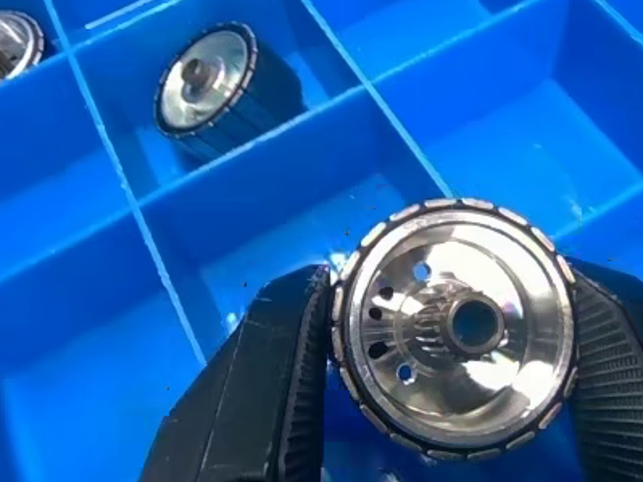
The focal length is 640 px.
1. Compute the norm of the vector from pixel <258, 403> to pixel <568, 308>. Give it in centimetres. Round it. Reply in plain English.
Roughly 5 cm.
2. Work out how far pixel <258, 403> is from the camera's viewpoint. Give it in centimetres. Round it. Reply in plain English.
Depth: 7 cm.
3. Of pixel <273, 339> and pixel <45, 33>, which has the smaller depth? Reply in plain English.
Pixel <273, 339>.
